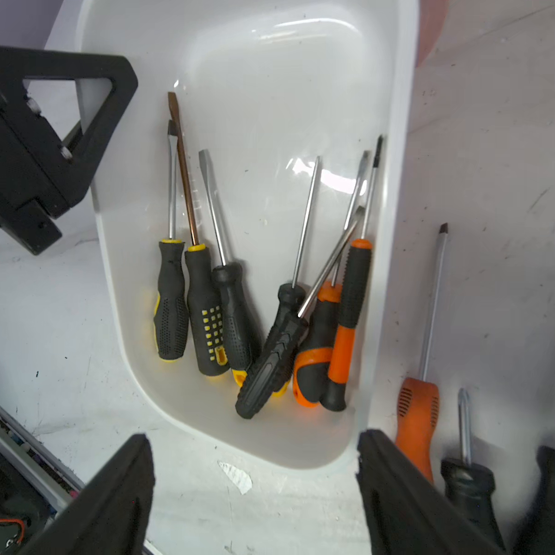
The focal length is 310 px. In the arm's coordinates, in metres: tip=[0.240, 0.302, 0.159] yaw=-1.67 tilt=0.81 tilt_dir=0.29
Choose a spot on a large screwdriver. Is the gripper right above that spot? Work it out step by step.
Large screwdriver: at (204, 297)
Going straight down, the gripper lands at: (322, 407)
Gap right in the picture ≈ -0.078 m
Gap up in the picture ≈ 0.068 m
Picture right, in the arm's axes = (cos(yaw), sin(yaw)) = (cos(-1.67), sin(-1.67)) = (-0.099, -0.995)
Picture up, in the arm's axes = (-sin(yaw), cos(yaw)) = (0.995, -0.099)
Move = gap right × picture right + gap up × picture up = -0.078 × (-0.099, -0.995) + 0.068 × (0.995, -0.099) = (0.075, 0.071) m
Target = tip + move = (0.240, 0.302) + (0.075, 0.071) = (0.315, 0.373) m
Distance to move = √(0.075² + 0.071²) = 0.103 m
Lined up (within 0.02 m)? 0.103 ≥ 0.02, so no
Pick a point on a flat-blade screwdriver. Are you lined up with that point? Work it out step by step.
Flat-blade screwdriver: at (469, 478)
Going straight down, the gripper lands at: (322, 407)
Gap right in the picture ≈ 0.076 m
Gap up in the picture ≈ -0.032 m
Picture right, in the arm's axes = (cos(yaw), sin(yaw)) = (cos(-1.67), sin(-1.67)) = (-0.099, -0.995)
Picture up, in the arm's axes = (-sin(yaw), cos(yaw)) = (0.995, -0.099)
Move = gap right × picture right + gap up × picture up = 0.076 × (-0.099, -0.995) + (-0.032) × (0.995, -0.099) = (-0.039, -0.072) m
Target = tip + move = (0.240, 0.302) + (-0.039, -0.072) = (0.201, 0.230) m
Distance to move = √((-0.039)² + (-0.072)²) = 0.082 m
Lined up (within 0.02 m)? 0.082 ≥ 0.02, so no
